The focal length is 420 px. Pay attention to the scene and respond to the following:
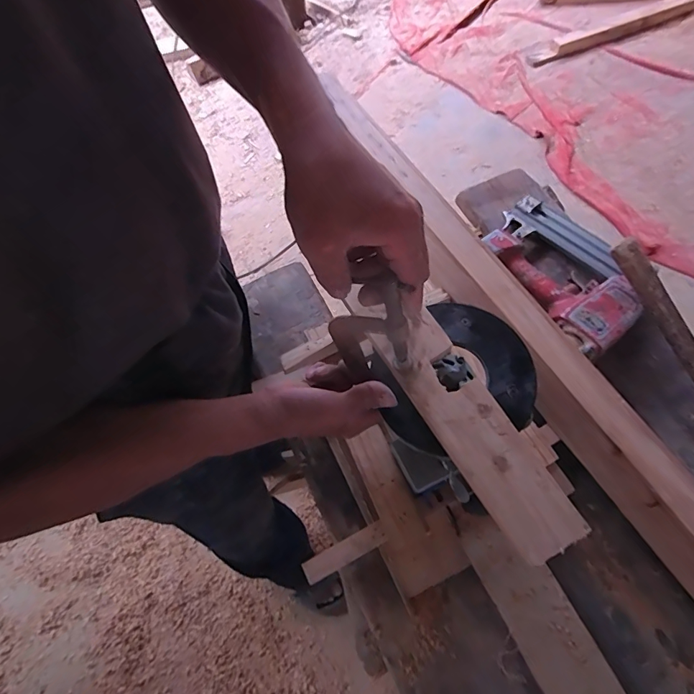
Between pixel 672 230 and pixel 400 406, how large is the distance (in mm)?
1627

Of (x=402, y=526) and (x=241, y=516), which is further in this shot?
(x=241, y=516)

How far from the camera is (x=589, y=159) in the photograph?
5.619ft

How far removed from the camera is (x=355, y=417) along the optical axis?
40.3cm

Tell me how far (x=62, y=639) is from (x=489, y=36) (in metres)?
2.876

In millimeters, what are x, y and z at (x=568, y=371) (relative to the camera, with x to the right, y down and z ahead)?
(269, 29, 510)

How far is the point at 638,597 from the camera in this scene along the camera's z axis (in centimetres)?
49.9

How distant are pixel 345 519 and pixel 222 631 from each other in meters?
0.745

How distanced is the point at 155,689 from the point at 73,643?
0.793ft

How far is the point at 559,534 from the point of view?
0.330 metres

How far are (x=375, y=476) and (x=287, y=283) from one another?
0.364m

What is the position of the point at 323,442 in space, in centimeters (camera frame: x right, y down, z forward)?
(-3.3, 13.6, 59.7)

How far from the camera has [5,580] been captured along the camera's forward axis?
1.111 meters

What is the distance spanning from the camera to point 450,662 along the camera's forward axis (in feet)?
1.590

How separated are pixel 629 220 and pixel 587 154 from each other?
0.360 m

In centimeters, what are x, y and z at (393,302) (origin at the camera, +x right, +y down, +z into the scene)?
(3.4, -3.3, 31.1)

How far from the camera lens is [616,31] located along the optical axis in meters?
2.046

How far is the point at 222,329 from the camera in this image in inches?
16.42

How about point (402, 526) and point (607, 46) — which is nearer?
point (402, 526)

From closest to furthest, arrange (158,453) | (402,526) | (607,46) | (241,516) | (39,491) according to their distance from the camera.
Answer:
1. (39,491)
2. (158,453)
3. (402,526)
4. (241,516)
5. (607,46)

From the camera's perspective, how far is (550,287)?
0.626m

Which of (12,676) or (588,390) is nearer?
(588,390)

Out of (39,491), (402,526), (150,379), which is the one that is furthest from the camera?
(402,526)
